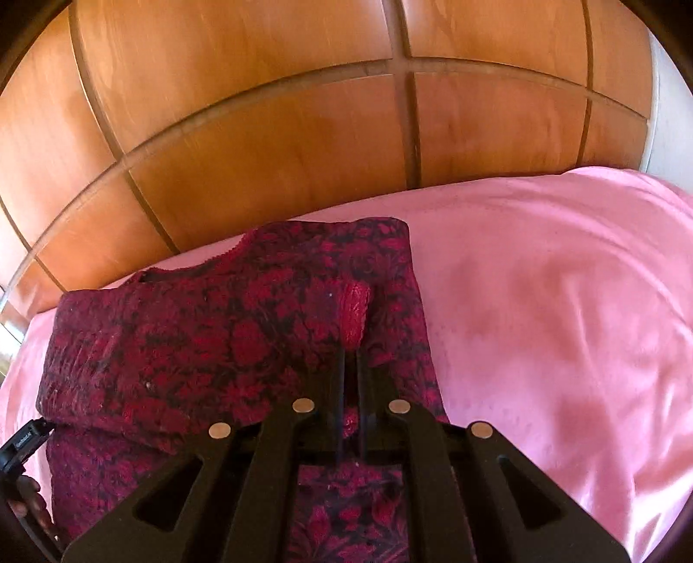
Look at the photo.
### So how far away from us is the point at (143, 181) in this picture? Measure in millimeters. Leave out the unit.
265

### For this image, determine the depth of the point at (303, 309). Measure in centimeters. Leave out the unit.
14.9

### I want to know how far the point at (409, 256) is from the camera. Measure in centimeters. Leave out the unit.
17.8

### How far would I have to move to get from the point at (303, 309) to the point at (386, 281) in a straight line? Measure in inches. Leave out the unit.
2.1

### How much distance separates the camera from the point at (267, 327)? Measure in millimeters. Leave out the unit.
147

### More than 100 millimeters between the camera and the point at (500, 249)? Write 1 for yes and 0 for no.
1

